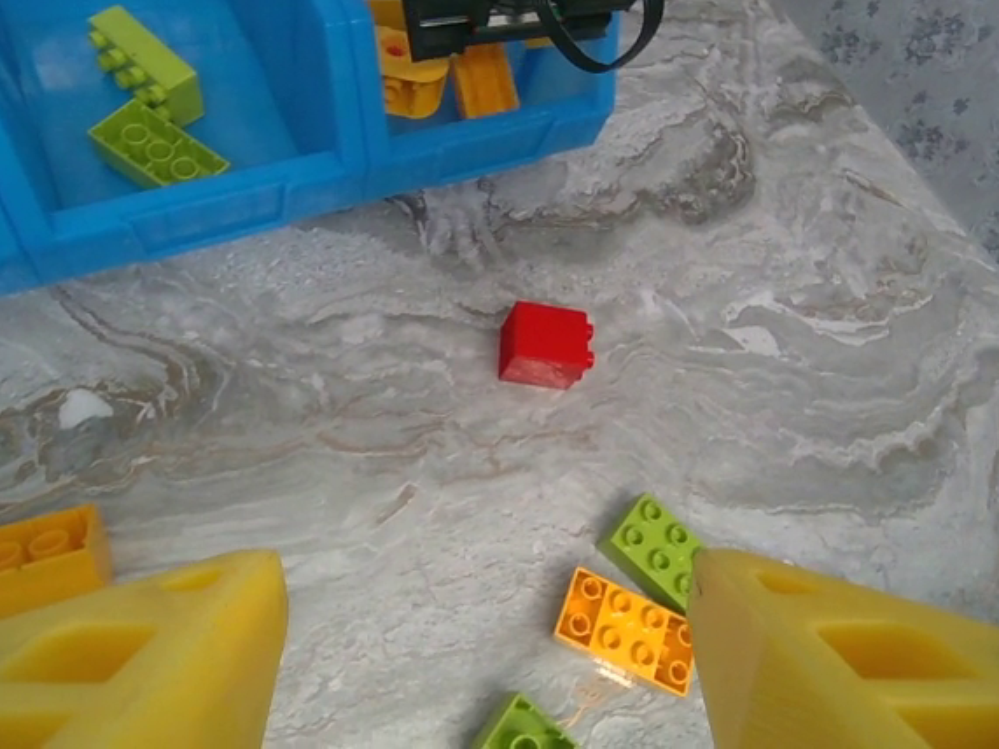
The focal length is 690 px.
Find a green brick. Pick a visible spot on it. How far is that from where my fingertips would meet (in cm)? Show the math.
Where the fingertips would meet: at (487, 588), depth: about 9.3 cm
Green brick: at (653, 546), depth: about 32.0 cm
Forward = object depth - fingertip depth = 32.0 - 9.3 = 22.7 cm
Right of the fingertips: about 8.1 cm
Down from the fingertips: about 6.6 cm
Distance = sqrt(forward^2 + right^2 + down^2) = sqrt(22.7^2 + 8.1^2 + 6.6^2) = 25.0 cm
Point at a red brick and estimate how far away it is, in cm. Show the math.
Location: (543, 343)
Edges: (540, 385), (553, 307)
Apparent size = sqrt((553 - 540)^2 + (385 - 307)^2) = 79 px
Physical size: about 4.1 cm
Depth = focal length * physical size / apparent size = 690 * 4.1 / 79 = 35.8 cm
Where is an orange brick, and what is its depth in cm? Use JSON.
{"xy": [27, 560], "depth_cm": 25.7}
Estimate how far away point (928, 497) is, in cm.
39.0
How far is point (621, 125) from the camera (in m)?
0.469
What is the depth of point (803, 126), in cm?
51.4
